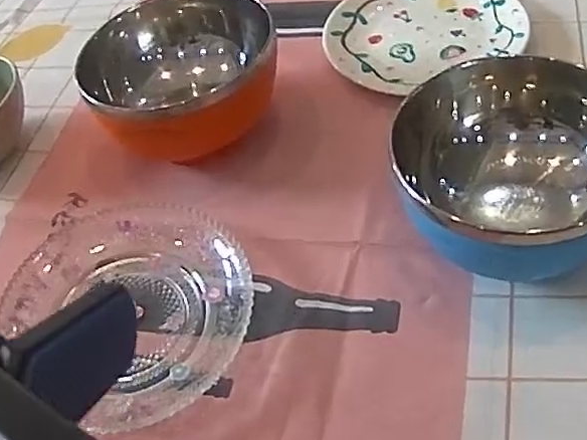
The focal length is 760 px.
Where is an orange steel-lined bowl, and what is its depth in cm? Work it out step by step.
Pixel: (177, 75)
Endpoints: (98, 116), (274, 29)
Apparent size = sqrt((274 - 98)**2 + (116 - 29)**2) = 196 px
Actual size ~ 12.1 cm
Depth = focal length * actual size / apparent size = 760 * 12.1 / 196 = 46.9 cm
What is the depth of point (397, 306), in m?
0.38
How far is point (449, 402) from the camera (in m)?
0.33
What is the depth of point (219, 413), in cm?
33.7
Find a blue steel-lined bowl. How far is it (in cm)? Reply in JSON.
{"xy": [518, 157], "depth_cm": 38.9}
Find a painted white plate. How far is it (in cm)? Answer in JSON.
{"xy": [394, 34], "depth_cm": 54.7}
